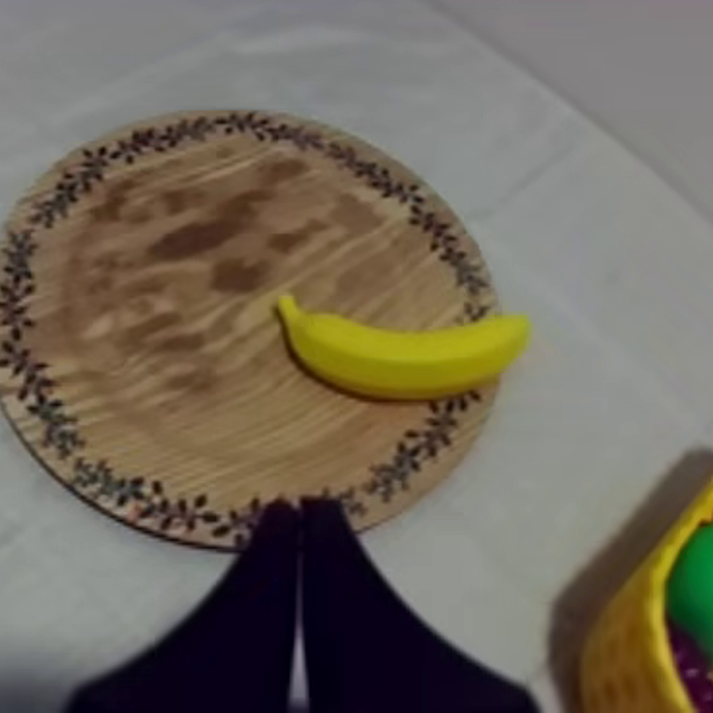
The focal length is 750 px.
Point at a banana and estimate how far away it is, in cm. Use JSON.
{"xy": [397, 366], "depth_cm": 38.4}
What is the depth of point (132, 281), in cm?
41.8
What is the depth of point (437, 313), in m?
0.444
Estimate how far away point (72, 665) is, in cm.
30.9
